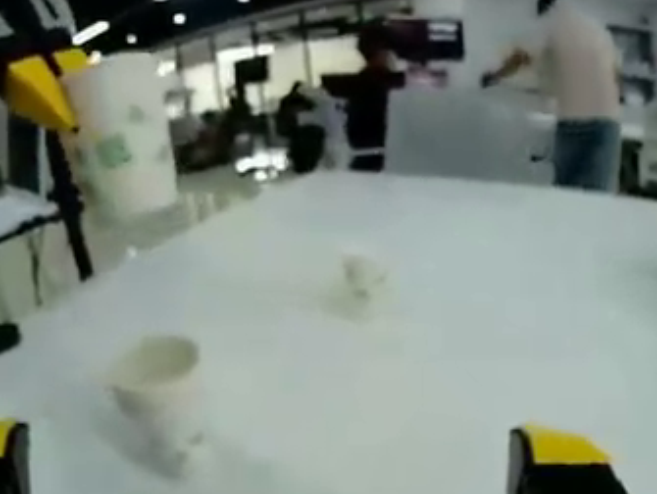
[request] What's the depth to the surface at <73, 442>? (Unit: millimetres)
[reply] ~310 millimetres
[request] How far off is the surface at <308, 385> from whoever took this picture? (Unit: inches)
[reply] ~15.7 inches
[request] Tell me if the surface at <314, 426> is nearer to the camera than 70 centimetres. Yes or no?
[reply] Yes
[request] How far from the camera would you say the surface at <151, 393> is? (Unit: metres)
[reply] ~0.244 metres
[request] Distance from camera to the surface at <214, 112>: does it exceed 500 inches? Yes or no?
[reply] No
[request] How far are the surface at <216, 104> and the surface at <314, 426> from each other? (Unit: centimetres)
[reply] ~611.2 centimetres
